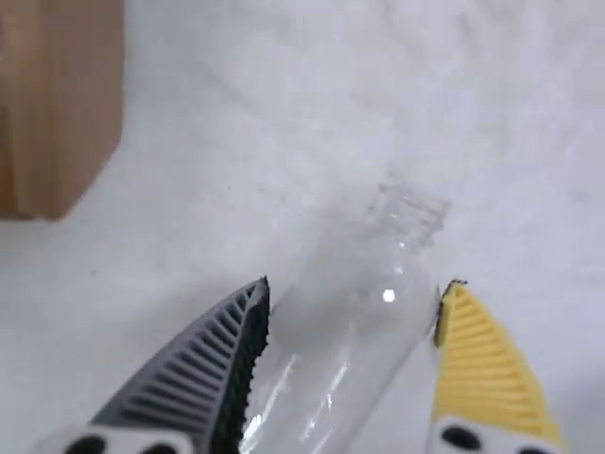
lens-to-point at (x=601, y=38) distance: 13 cm
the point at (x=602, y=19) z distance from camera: 13 cm
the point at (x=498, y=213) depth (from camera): 15 cm
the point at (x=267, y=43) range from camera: 11 cm
